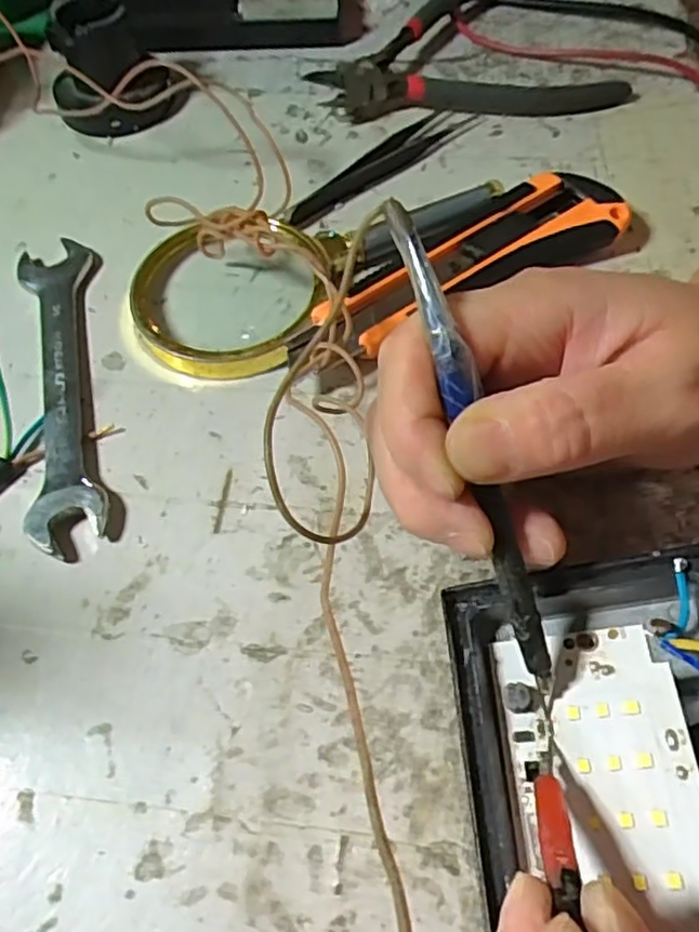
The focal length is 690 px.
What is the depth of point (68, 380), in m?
0.26
